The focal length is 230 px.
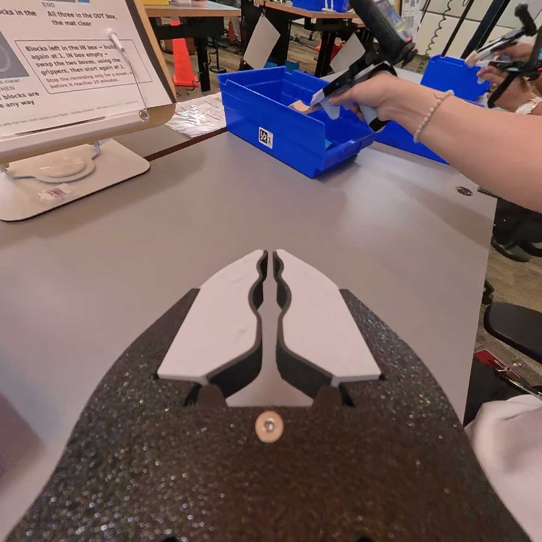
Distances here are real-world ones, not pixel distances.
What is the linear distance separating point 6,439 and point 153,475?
0.810 feet

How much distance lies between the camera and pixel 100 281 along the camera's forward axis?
269 mm

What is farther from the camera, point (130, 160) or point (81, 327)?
point (130, 160)

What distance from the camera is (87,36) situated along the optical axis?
27.2 centimetres

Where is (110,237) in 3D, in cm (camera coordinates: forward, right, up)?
(31.1, -21.9, 4.6)

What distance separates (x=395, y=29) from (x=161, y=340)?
0.502m

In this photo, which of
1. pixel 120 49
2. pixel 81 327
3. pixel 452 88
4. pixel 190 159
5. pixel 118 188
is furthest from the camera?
pixel 452 88

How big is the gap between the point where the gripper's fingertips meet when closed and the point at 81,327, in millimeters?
227

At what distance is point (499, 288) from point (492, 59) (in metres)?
1.212

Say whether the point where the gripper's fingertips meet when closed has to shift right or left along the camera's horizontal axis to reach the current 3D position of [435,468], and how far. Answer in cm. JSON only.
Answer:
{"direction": "right", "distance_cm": 3.2}

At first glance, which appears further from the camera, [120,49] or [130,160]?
[130,160]

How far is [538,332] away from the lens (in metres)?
0.330

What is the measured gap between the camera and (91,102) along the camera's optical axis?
28.1cm

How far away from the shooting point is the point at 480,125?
30.6 centimetres

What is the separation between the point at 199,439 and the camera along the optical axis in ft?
0.154

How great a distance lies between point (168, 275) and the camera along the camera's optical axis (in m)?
0.284

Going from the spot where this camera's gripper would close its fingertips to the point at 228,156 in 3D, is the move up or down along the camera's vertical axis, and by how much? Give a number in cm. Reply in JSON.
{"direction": "up", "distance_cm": 22.9}

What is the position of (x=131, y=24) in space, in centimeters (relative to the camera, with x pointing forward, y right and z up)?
(29.8, -18.3, 32.3)

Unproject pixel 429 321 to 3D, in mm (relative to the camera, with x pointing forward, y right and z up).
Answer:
(282, 197, -62)

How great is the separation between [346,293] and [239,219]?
295 millimetres

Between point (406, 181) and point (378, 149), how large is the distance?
14.4 cm

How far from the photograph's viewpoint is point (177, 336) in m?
0.074

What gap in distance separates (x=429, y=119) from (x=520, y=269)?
1.748 metres

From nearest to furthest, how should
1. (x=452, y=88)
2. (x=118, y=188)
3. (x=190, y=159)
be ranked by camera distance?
(x=118, y=188) < (x=190, y=159) < (x=452, y=88)

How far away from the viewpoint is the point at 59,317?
0.784 ft

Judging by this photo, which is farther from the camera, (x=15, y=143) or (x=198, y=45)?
(x=198, y=45)

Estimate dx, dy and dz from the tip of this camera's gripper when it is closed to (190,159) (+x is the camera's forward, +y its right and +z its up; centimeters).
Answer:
(31.1, -16.0, 21.3)
